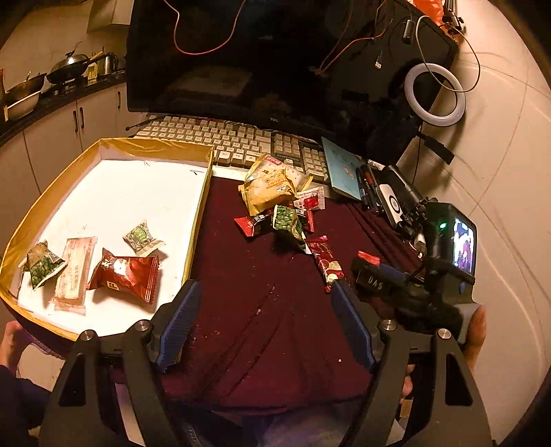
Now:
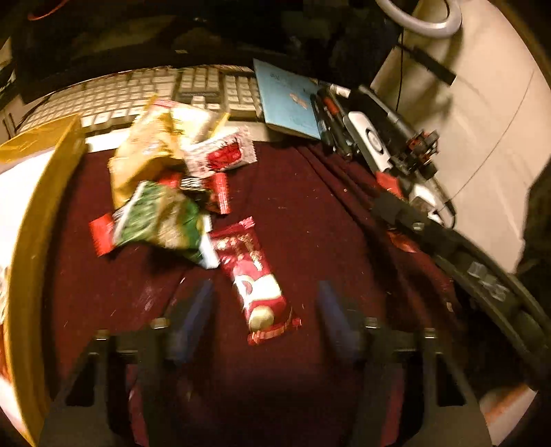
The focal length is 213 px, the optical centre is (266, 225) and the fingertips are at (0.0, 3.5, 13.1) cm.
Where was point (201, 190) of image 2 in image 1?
[304, 216]
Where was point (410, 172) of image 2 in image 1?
[413, 223]
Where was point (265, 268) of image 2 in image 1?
[334, 258]
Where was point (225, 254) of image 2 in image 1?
[314, 249]
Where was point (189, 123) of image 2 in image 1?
[293, 178]
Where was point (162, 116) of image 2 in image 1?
[282, 170]
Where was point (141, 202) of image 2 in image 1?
[281, 214]
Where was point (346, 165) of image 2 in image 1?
[375, 218]
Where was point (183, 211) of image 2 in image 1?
[297, 224]
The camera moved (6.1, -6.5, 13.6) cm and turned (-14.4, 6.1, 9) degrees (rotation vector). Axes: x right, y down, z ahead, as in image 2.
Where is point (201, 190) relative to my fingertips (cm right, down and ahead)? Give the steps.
Match in image 1: (304, 216)
Lens distortion: small
With the camera's turn undone = (304, 216) rotated by (14.4, -6.1, -9) degrees = (276, 157)
Parallax in x = 276 - 201 = 75 px
Pixels from centre = 276 - 266 = 10 px
Depth = (focal length × move right - pixels from centre × move ahead) / parallax = (213 × 6.1 - 10 × 13.6) / 75 = (1299.3 - 136) / 75 = 1163.3 / 75 = 15.5 cm
Right of the camera ≈ -4.9 cm
Down from the camera ≈ -2.7 cm
From the fingertips = (right, down, depth) - fingertips = (-4.9, -2.7, 15.5) - (0.0, 3.5, 13.1) = (-4.9, -6.2, 2.4) cm
Between the fingers? no
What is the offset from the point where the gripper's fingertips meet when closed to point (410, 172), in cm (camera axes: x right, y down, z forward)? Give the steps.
Match in image 1: (413, 223)
Lens distortion: too large to triangulate
Depth ≈ 20.3 cm
Right of the camera ≈ 16.9 cm
Down from the camera ≈ -6.3 cm
From the fingertips = (right, down, depth) - fingertips = (16.9, -6.3, 20.3) - (0.0, 3.5, 13.1) = (16.9, -9.8, 7.2) cm
Between the fingers? no
